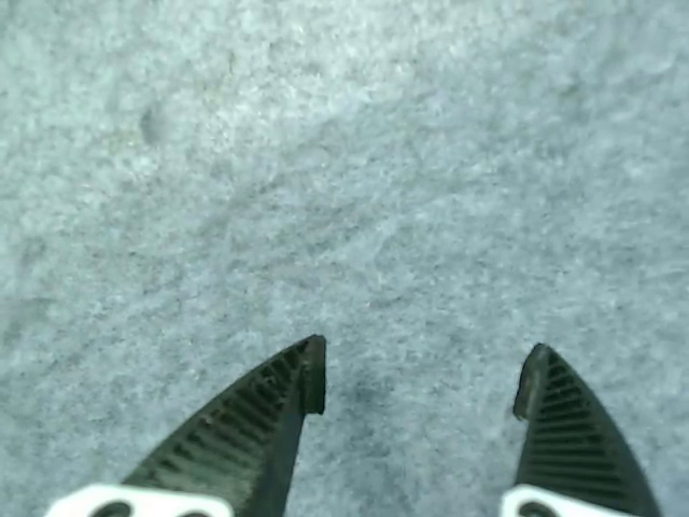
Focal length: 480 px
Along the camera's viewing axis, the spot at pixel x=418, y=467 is 0.130 m out.
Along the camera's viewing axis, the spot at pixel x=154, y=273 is 0.138 m out.
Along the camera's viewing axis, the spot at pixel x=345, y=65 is 0.135 m out.
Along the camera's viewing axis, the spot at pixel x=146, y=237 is 0.139 m out.
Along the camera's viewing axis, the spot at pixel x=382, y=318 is 0.132 m out.
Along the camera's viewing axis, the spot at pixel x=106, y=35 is 0.142 m out.
